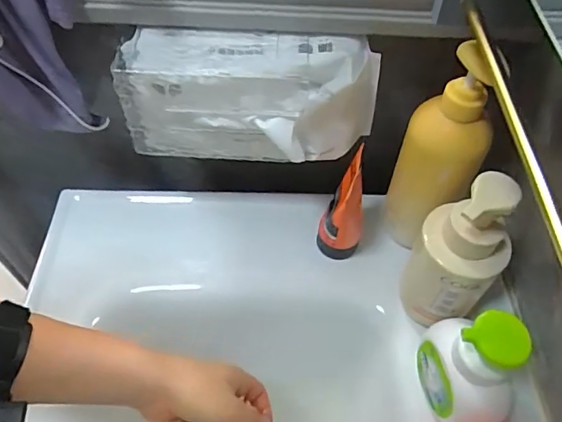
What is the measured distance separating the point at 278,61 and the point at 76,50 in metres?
0.224

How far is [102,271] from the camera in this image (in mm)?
585

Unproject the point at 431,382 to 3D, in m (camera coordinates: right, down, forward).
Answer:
(0.134, 0.153, 0.434)

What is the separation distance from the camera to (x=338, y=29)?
0.435 m

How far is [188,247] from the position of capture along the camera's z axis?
1.937ft

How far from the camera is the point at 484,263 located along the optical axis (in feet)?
1.306

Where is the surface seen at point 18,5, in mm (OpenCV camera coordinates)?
(-221, -173, 414)

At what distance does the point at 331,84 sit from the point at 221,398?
0.288m

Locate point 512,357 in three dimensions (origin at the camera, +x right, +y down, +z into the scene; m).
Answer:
(0.170, 0.107, 0.353)

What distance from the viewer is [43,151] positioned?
2.052 ft

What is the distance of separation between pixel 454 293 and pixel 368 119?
0.196 m

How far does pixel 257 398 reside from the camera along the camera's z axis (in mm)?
456

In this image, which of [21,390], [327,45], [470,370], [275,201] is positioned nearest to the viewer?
[21,390]

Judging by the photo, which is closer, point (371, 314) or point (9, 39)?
point (9, 39)

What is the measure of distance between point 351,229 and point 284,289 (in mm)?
107

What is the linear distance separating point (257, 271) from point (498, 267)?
269 mm

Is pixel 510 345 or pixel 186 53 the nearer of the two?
pixel 510 345

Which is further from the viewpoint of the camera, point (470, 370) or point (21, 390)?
point (470, 370)

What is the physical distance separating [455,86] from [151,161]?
39.8 centimetres

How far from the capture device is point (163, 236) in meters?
0.591

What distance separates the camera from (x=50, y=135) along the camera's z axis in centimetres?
60.4

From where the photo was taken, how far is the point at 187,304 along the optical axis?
1.905ft

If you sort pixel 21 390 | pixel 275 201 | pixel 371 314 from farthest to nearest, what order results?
pixel 275 201 > pixel 371 314 > pixel 21 390
